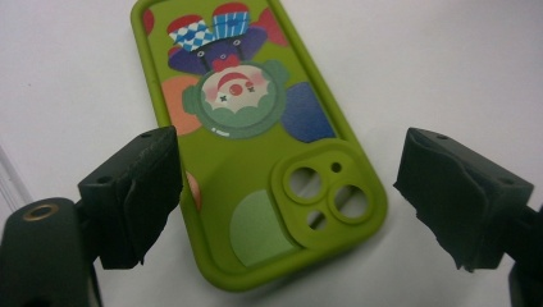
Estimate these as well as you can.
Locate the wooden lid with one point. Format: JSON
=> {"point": null}
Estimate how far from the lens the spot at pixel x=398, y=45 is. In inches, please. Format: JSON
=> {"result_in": 5.8}
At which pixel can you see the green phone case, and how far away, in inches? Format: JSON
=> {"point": [256, 154], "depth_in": 4.5}
